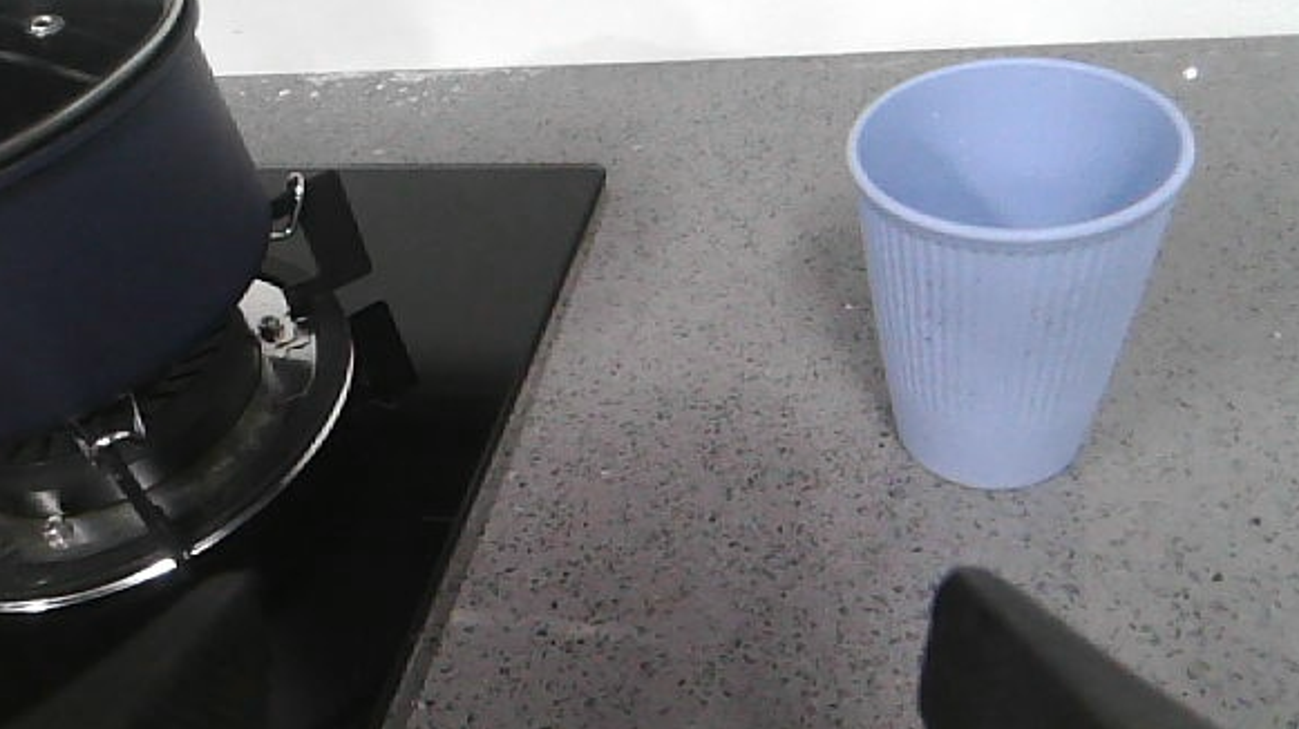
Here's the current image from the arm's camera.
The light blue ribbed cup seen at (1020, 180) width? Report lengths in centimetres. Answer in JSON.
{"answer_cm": 7.1}
